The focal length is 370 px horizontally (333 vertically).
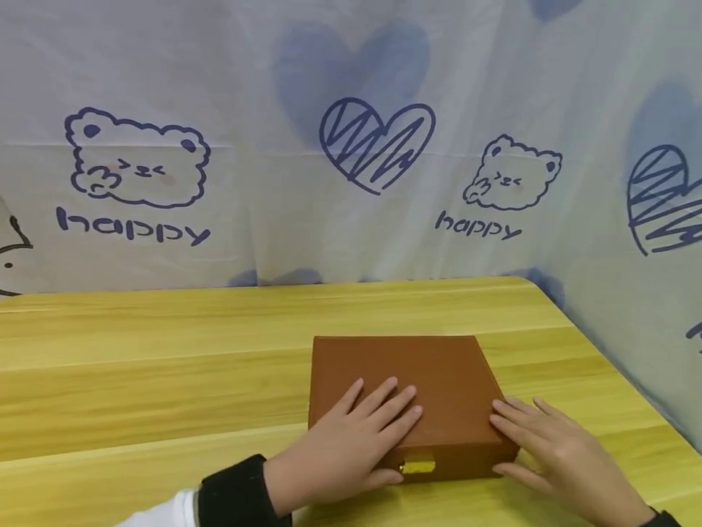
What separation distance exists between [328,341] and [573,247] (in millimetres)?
523

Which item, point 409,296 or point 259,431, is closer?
point 259,431

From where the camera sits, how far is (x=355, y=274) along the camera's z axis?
758 millimetres

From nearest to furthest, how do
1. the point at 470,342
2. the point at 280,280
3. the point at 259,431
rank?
1. the point at 259,431
2. the point at 470,342
3. the point at 280,280

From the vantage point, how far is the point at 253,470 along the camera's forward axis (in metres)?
0.312

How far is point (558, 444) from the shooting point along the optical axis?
0.326 meters

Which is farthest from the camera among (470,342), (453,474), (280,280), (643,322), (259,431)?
(280,280)

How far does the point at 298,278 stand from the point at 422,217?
0.276 meters

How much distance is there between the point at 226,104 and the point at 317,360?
398mm

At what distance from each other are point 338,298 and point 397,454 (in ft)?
1.160

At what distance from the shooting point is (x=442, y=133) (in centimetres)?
58.7

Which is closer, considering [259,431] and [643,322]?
[259,431]

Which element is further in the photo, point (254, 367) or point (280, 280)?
point (280, 280)

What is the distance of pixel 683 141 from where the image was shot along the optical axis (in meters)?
0.466

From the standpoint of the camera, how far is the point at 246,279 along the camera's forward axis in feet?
2.380

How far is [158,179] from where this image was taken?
1.896 feet

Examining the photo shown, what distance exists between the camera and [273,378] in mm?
519

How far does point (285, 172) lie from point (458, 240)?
1.229 feet

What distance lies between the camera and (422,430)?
38.3 centimetres

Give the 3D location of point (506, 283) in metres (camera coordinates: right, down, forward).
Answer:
(0.347, 0.049, 0.794)

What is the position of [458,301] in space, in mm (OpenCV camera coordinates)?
(211, 81, 701)

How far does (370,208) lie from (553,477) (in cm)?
49.2

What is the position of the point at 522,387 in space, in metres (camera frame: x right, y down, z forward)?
(0.264, 0.211, 0.542)
